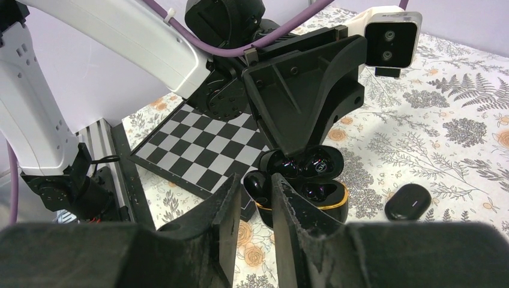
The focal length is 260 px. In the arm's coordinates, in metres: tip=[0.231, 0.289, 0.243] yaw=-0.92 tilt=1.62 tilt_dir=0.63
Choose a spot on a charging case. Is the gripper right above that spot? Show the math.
Charging case: at (324, 203)
Where the gripper would land: (255, 178)
Gap right in the image ≈ 0.035 m
Gap up in the image ≈ -0.015 m
Image right, in the arm's axes = (cos(yaw), sin(yaw)) = (cos(-0.92), sin(-0.92)) = (0.606, -0.796)
Image up, in the arm's axes = (-sin(yaw), cos(yaw)) = (0.796, 0.606)
Move = gap right × image right + gap up × image up = 0.035 × (0.606, -0.796) + (-0.015) × (0.796, 0.606) = (0.009, -0.037) m
Target = tip + move = (0.231, 0.289) + (0.009, -0.037) = (0.240, 0.252) m
Length of the move = √(0.009² + (-0.037)²) = 0.038 m
Lined up (within 0.02 m)? 0.038 ≥ 0.02, so no
